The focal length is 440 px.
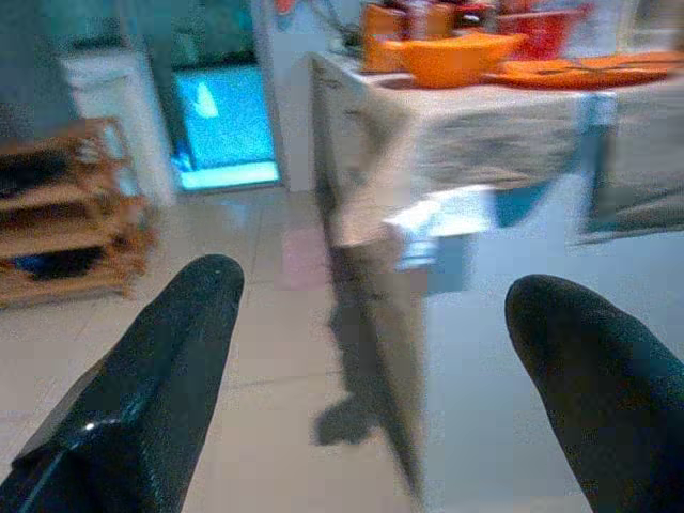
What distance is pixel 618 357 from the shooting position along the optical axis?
0.220 feet

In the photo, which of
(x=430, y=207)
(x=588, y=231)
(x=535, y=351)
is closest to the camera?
(x=535, y=351)

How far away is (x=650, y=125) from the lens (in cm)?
51.5

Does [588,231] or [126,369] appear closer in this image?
[126,369]

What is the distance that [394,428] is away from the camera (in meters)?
1.01

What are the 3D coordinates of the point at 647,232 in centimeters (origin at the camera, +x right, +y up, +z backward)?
(41.5, 3.3, -60.6)

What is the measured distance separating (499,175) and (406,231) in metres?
0.15

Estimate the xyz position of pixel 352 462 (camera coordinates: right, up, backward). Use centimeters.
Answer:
(0.7, -44.6, -94.2)

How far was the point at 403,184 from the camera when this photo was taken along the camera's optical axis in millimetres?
472

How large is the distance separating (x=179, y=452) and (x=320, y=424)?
3.386 feet

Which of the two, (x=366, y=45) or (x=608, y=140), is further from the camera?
(x=366, y=45)

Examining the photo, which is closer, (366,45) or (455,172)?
(455,172)

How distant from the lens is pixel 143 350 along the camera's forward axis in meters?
0.07

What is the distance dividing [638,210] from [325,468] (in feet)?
2.51

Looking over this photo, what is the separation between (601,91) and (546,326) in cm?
52.2

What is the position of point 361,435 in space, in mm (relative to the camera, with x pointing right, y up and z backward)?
(29, -412, -999)

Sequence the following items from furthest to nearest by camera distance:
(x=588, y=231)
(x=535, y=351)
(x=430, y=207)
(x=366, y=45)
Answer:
(x=366, y=45) > (x=588, y=231) > (x=430, y=207) > (x=535, y=351)

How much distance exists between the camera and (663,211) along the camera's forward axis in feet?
1.91

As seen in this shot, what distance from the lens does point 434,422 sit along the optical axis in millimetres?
739

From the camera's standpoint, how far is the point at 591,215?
22.47 inches

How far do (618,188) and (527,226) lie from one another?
0.378 ft

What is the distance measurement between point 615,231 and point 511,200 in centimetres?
16.9

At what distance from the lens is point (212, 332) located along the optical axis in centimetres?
8.0
